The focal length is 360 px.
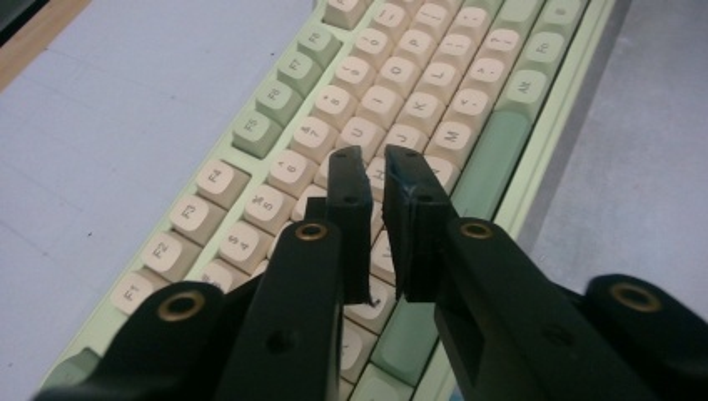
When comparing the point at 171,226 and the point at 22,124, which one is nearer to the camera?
the point at 171,226

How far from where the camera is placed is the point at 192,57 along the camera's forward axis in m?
0.254

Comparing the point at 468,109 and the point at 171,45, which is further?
the point at 171,45

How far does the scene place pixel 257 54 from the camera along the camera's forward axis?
9.50 inches

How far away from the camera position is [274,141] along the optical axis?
16.9cm

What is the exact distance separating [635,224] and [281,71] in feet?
0.563

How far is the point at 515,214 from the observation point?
143mm

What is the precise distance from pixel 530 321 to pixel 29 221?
281 millimetres

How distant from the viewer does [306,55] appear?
0.580ft

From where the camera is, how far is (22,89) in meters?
0.278

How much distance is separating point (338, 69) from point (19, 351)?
21.7cm

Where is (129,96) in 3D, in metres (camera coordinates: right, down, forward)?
(-0.156, -0.073, 0.251)

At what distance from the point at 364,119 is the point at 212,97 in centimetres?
12.1

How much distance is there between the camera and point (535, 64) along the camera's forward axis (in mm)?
161

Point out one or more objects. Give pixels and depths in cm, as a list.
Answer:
- keyboard (276,117): 17.0 cm

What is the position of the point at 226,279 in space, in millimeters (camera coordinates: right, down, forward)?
(-50, 31, 141)

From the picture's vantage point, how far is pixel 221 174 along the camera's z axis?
0.519 feet

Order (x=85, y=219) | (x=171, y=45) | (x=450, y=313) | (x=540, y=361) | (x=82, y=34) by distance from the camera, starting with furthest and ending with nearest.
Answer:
(x=82, y=34) → (x=171, y=45) → (x=85, y=219) → (x=450, y=313) → (x=540, y=361)
